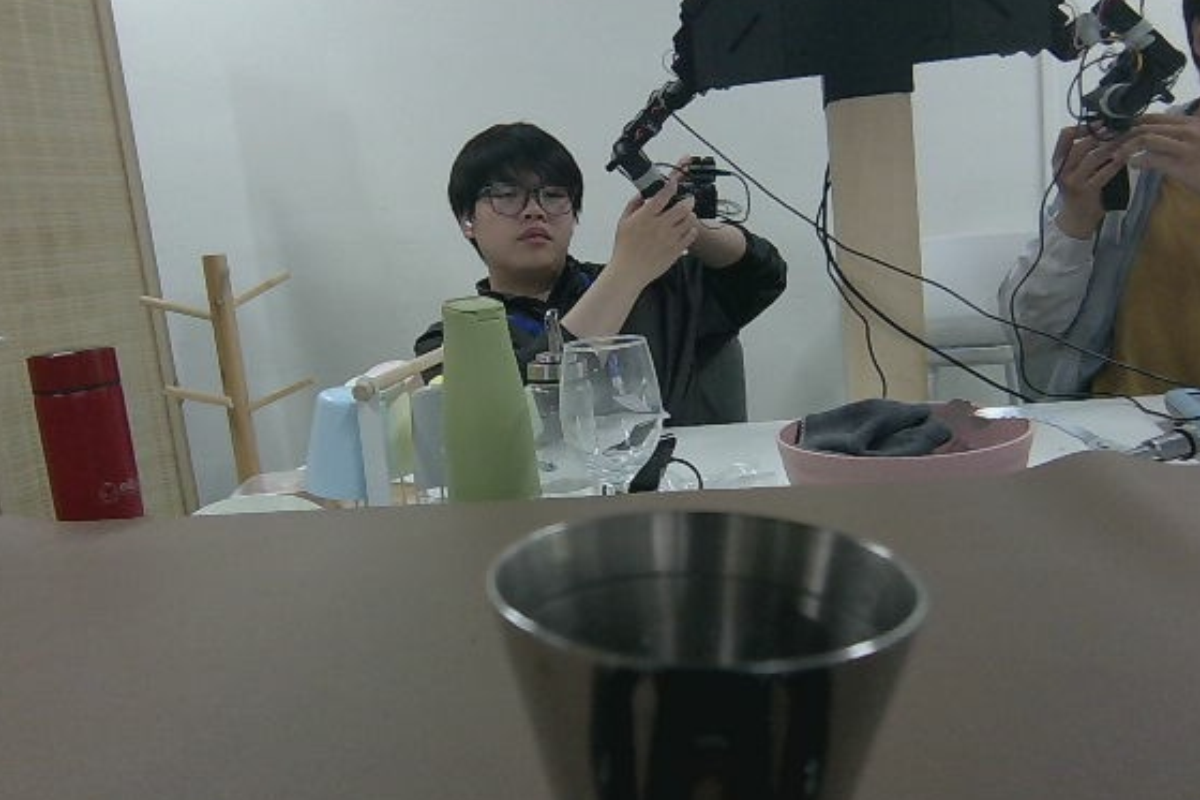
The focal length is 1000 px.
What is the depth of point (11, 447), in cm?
161.4
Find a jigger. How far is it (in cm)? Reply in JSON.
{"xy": [753, 734], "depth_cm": 15.7}
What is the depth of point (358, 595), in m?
0.52
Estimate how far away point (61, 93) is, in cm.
171.0
